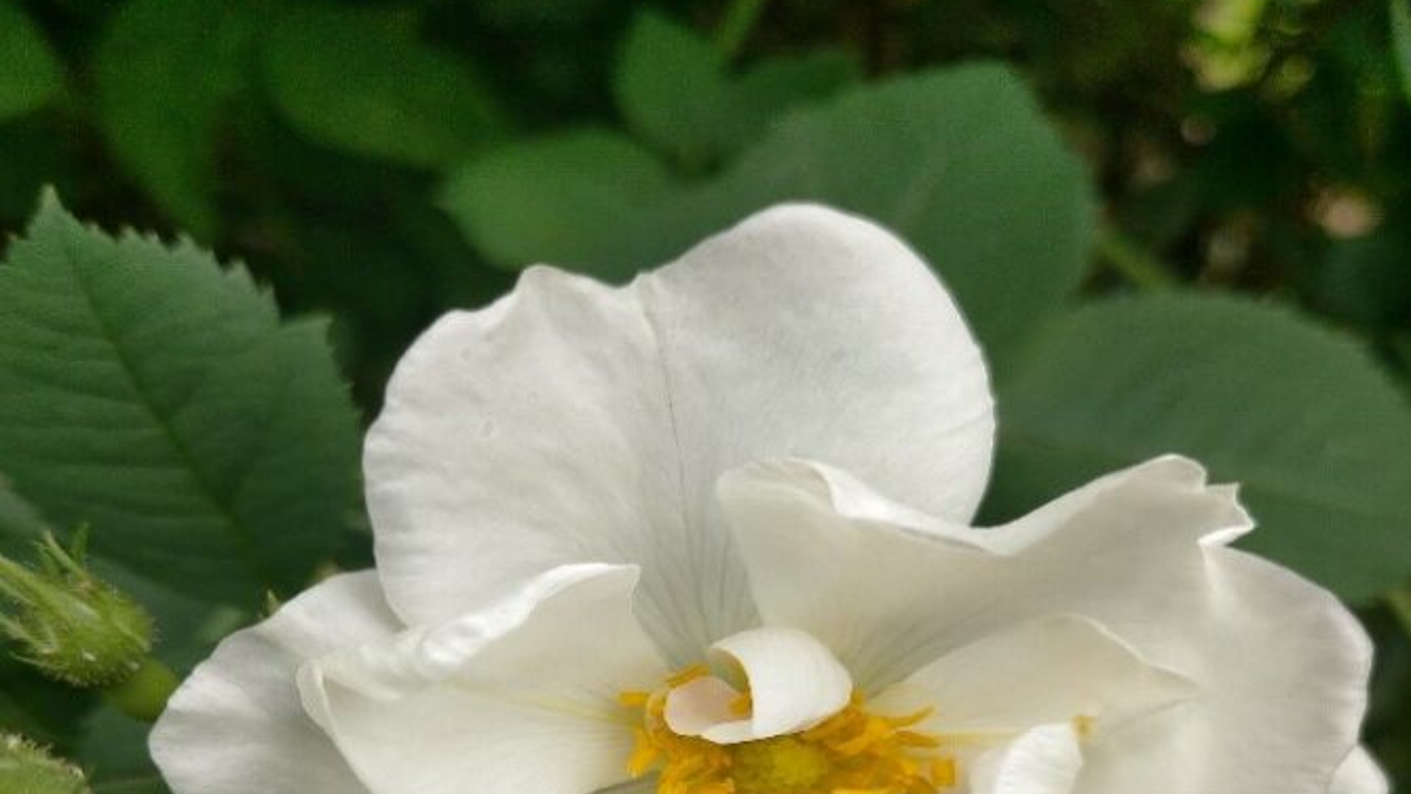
camera range to the rose petal at [670, 417] = 0.155 m
physical length of the rose petal at [670, 417] = 0.036 m
